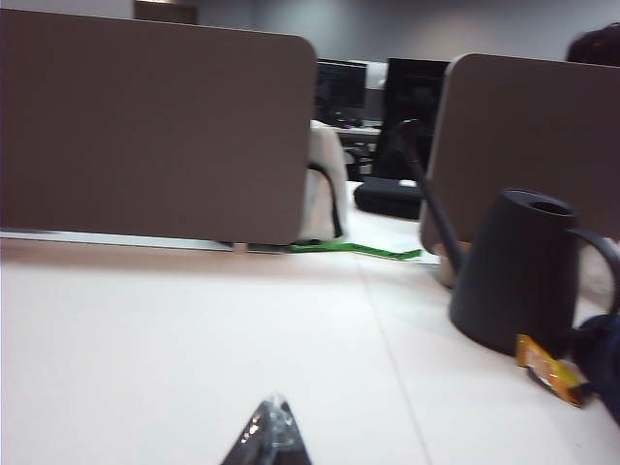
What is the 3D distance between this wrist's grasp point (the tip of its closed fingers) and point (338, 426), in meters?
0.303

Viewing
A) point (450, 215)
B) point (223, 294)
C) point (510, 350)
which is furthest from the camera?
point (450, 215)

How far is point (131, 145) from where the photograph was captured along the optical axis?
0.673m

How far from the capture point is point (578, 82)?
67.5cm

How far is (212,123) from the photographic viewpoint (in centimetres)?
66.7

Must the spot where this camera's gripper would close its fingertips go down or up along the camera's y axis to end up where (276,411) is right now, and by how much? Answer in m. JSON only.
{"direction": "down", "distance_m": 0.119}

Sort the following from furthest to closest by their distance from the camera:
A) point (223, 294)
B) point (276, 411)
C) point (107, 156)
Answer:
point (107, 156) → point (223, 294) → point (276, 411)

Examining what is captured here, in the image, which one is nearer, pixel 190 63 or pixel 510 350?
pixel 510 350

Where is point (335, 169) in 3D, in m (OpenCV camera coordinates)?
(0.036, -0.110, 0.781)

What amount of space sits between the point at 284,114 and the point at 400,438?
47.6 centimetres

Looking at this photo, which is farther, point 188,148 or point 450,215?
point 450,215

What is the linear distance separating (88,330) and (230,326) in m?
0.150

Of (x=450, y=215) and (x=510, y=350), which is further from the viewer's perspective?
(x=450, y=215)

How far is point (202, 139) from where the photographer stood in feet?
2.212

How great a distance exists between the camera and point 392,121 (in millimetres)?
2790

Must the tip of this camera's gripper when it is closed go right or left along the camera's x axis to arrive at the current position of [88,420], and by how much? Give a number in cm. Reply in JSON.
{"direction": "left", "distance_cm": 17.3}

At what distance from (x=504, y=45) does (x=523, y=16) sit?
10.82 inches

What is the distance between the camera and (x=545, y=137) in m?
0.698

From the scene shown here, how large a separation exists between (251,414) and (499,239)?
1.083ft

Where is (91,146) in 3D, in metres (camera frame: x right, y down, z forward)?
(-0.339, -0.128, 0.671)

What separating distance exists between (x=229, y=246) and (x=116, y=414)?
1.386 feet

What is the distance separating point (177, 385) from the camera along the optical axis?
405mm

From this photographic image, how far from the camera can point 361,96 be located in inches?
137.56

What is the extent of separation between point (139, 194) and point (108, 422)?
418mm

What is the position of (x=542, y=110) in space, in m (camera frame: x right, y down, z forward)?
(0.353, -0.187, 0.687)

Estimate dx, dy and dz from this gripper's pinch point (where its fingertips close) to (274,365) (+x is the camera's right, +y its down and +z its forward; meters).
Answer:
(-0.032, 0.099, 0.350)

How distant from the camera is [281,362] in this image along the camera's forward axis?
1.476 feet
